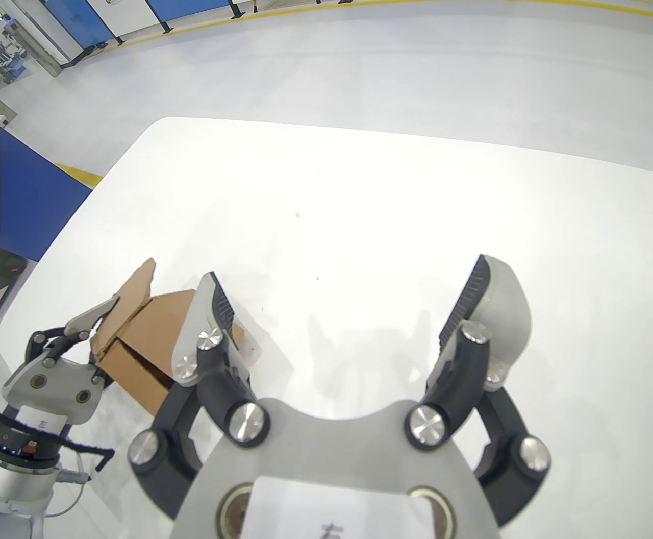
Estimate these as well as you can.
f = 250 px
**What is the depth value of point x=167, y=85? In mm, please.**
About 2238 mm

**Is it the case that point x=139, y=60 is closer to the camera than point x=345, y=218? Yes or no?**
No

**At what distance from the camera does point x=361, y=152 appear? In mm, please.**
About 382 mm

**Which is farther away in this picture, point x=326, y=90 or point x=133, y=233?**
Point x=326, y=90

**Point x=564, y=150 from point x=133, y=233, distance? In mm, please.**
About 1561 mm

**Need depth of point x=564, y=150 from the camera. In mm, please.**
About 1033 mm

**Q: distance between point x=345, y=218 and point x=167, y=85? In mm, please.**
About 3013 mm

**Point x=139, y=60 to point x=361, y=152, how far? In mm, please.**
About 4242 mm

